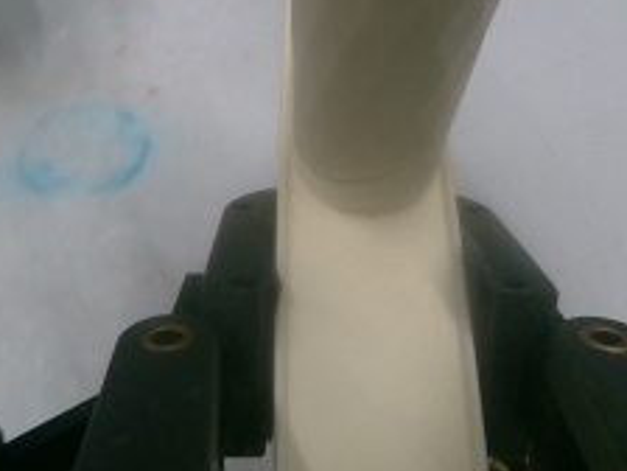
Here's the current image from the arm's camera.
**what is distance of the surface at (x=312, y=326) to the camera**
Around 8.5 centimeters

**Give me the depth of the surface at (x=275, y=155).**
Around 22.2 centimeters

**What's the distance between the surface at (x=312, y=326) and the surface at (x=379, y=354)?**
Around 1.0 centimeters

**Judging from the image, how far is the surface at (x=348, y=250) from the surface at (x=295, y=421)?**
Around 2.7 centimeters

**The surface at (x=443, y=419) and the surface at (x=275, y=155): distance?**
Around 15.7 centimeters

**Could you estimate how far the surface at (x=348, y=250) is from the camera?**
Around 9.2 centimeters

